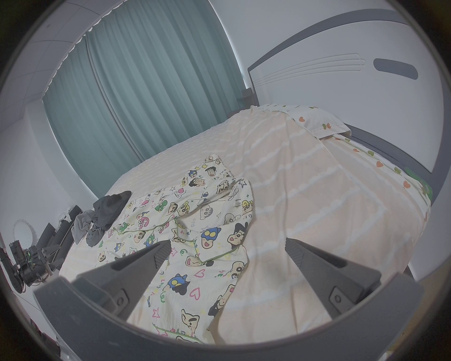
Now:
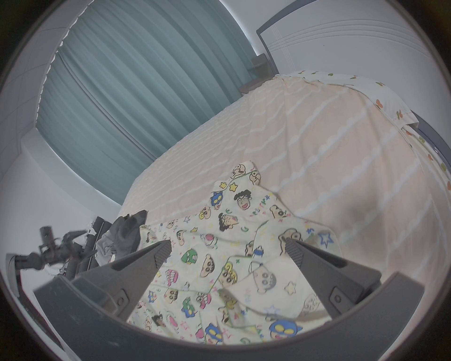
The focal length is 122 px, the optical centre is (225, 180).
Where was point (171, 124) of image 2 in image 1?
[165, 133]
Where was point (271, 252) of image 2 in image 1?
[211, 193]
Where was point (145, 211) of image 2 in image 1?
[130, 192]
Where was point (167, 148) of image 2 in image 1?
[157, 152]
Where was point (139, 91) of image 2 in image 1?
[144, 98]
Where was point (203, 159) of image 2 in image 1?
[185, 158]
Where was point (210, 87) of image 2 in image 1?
[204, 108]
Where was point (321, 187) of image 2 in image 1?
[248, 164]
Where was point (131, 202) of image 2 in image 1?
[117, 189]
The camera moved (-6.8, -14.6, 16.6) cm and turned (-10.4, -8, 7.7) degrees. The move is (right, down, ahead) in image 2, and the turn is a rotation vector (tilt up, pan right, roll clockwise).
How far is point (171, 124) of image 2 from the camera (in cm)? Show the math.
Match in image 1: (165, 133)
Lens distortion: too large to triangulate
Depth by eye ≈ 130.1 cm
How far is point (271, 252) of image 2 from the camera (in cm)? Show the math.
Match in image 1: (211, 193)
Lens distortion: too large to triangulate
Depth by eye ≈ 18.0 cm
